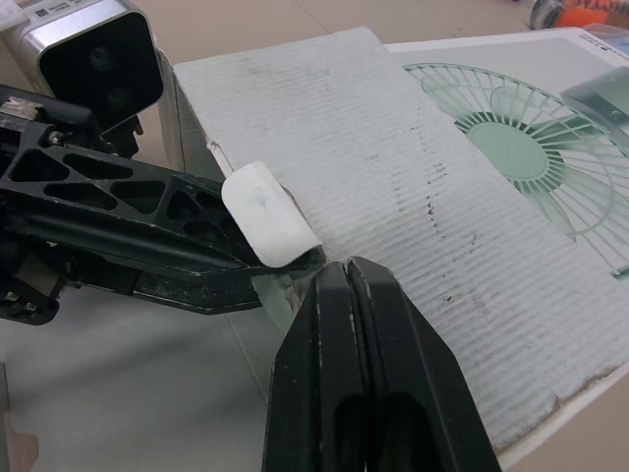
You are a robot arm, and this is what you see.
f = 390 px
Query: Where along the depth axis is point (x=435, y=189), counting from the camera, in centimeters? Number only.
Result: 12.1
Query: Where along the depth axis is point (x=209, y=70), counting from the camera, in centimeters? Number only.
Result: 13.6
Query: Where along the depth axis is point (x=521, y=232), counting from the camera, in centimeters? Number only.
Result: 11.6
